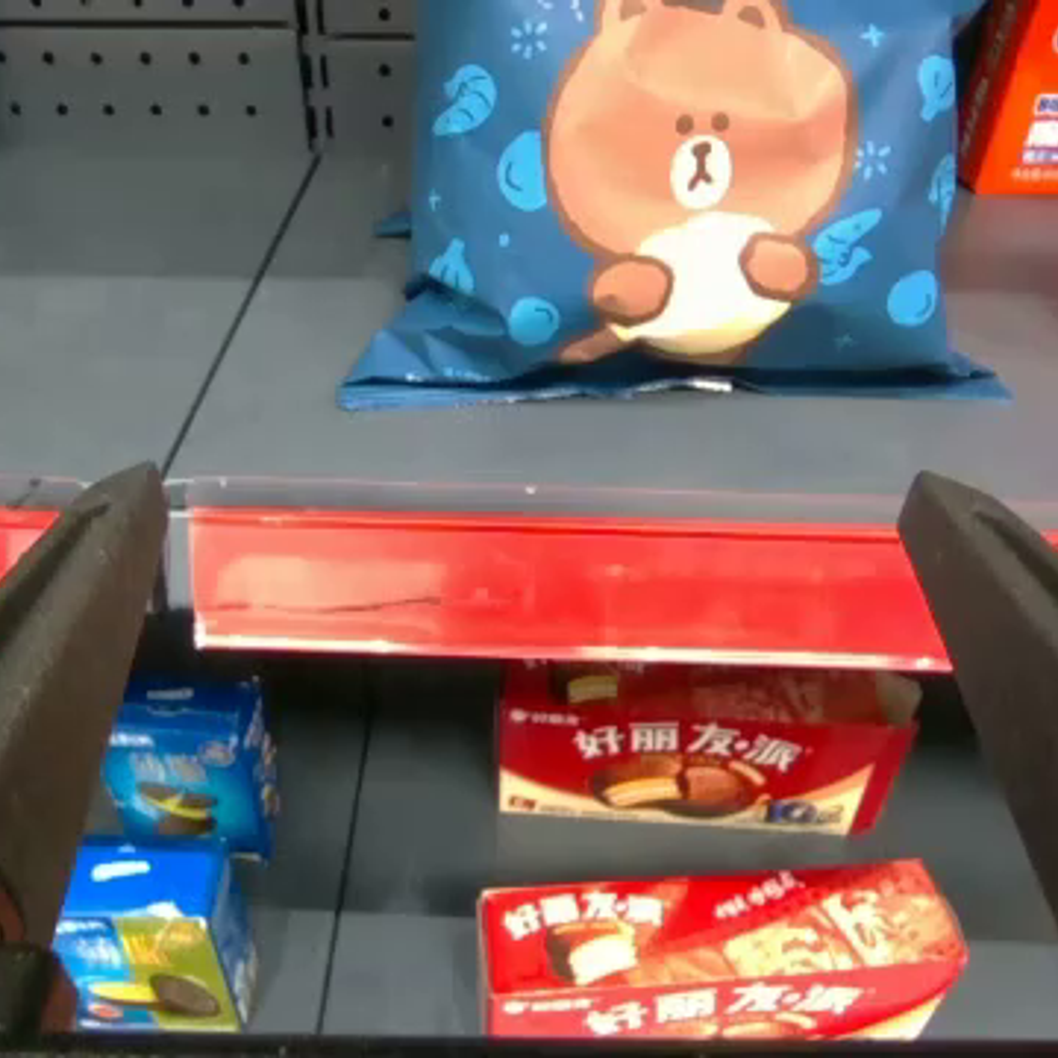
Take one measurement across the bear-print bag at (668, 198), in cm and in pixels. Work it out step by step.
Physical size ≈ 16.1 cm
Edges: (412, 204), (952, 193)
Size in pixels = sqrt((952 - 412)^2 + (204 - 193)^2) = 540 px
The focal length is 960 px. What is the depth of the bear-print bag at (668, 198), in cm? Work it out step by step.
Distance from the camera = focal length * physical size / size in pixels = 960 * 16.1 / 540 = 28.6 cm
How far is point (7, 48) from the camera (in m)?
0.48
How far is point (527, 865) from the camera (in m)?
0.64
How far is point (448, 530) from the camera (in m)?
0.27
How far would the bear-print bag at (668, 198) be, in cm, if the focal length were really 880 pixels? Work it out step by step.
Distance from the camera = focal length * physical size / size in pixels = 880 * 16.1 / 540 = 26.2 cm
